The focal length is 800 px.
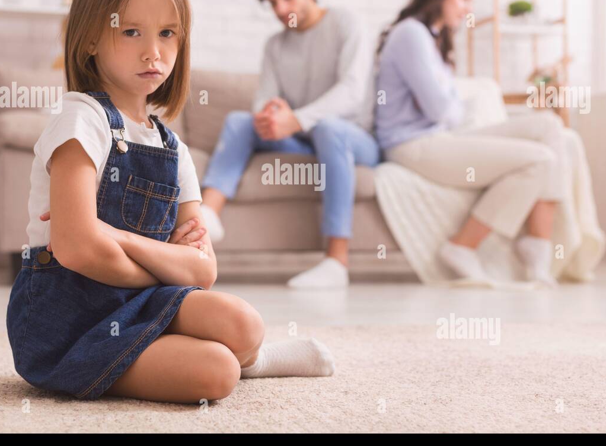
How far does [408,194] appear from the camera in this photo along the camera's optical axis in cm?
257

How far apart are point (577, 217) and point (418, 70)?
0.72 meters

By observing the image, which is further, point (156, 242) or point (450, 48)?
point (450, 48)

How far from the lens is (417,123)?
2.63 m

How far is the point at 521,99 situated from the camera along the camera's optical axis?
358 centimetres

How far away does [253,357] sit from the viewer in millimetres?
1050

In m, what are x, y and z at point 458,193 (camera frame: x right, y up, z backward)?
(0.50, 0.10, -2.58)

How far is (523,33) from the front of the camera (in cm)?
374

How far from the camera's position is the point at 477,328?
61.3 inches

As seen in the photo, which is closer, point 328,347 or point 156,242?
point 156,242

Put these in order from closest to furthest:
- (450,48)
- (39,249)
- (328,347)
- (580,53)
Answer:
(39,249), (328,347), (450,48), (580,53)

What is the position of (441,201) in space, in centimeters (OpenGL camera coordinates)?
(45, 7, -257)

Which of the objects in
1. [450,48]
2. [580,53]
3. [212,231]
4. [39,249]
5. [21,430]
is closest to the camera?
[21,430]

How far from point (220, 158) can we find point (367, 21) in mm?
1478

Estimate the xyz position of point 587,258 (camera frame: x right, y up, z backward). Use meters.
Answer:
(0.95, -0.12, -2.66)

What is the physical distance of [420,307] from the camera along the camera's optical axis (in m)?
1.94

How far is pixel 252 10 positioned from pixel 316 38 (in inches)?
38.5

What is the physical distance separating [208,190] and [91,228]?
5.17 ft

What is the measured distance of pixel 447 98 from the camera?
8.52 ft

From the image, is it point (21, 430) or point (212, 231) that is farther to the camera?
point (212, 231)

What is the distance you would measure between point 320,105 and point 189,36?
155 cm

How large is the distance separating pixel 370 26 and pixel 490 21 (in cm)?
56

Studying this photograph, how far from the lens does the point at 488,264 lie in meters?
2.57
